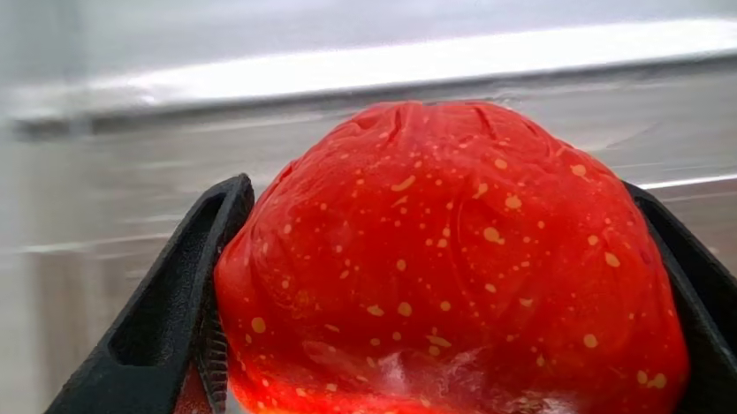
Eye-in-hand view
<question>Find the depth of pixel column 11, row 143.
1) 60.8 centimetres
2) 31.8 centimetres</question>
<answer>2</answer>
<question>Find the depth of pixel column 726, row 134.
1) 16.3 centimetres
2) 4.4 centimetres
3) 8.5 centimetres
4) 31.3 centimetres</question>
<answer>4</answer>
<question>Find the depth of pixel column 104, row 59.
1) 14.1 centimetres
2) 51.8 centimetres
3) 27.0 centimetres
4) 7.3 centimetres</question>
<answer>3</answer>
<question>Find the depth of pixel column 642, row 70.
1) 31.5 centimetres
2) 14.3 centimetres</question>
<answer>1</answer>
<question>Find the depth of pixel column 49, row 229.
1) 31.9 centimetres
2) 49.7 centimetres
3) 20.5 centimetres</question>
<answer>1</answer>
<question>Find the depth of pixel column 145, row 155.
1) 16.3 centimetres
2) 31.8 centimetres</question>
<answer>2</answer>
